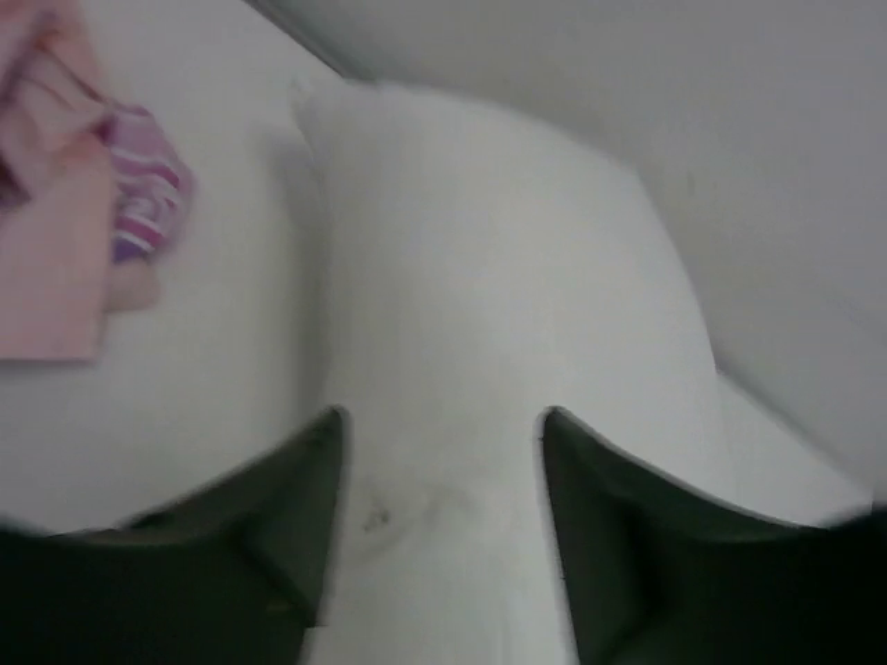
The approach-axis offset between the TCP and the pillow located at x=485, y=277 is 15 cm.
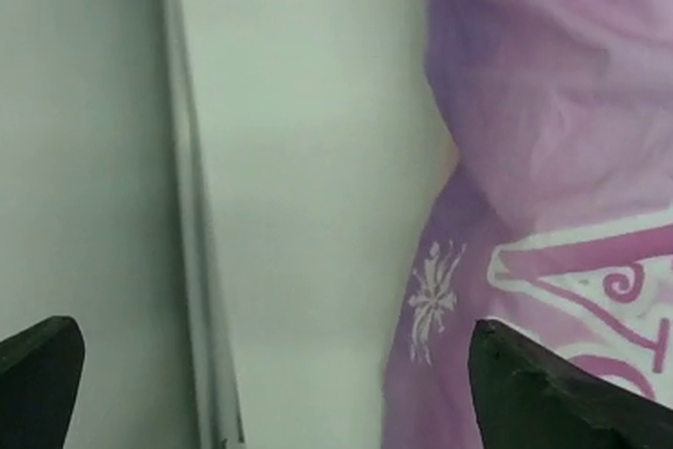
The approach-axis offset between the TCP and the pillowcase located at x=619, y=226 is 8 cm.
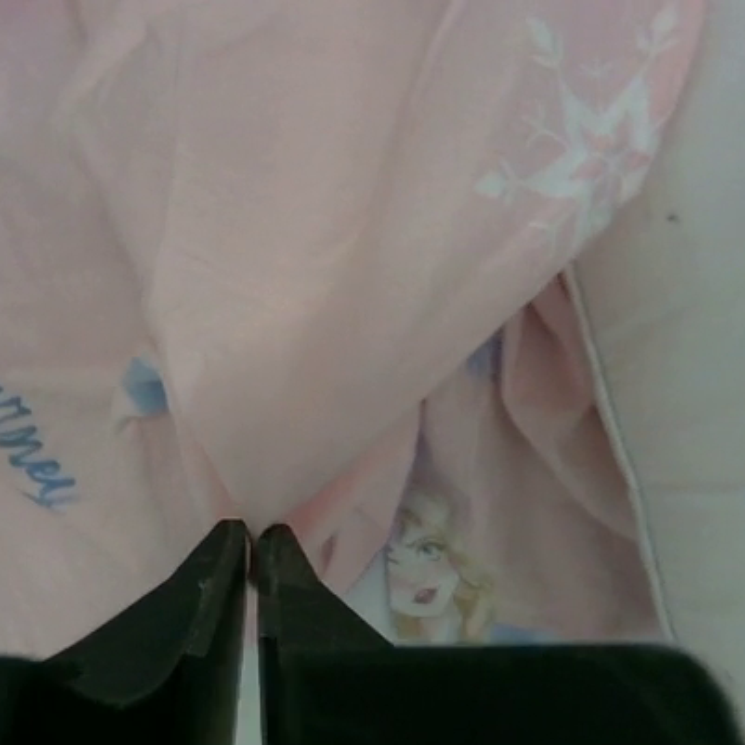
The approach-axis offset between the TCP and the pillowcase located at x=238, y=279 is 5 cm.
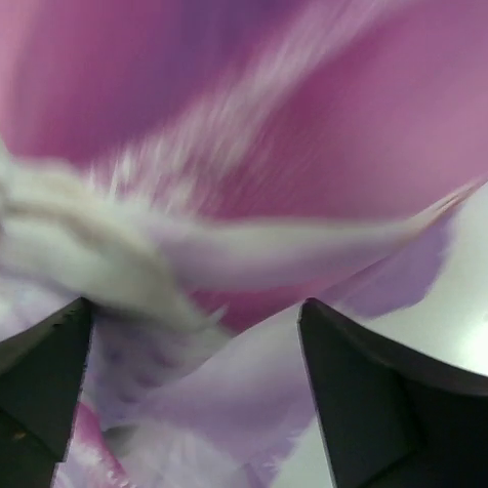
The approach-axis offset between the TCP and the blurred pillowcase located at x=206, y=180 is 4 cm.
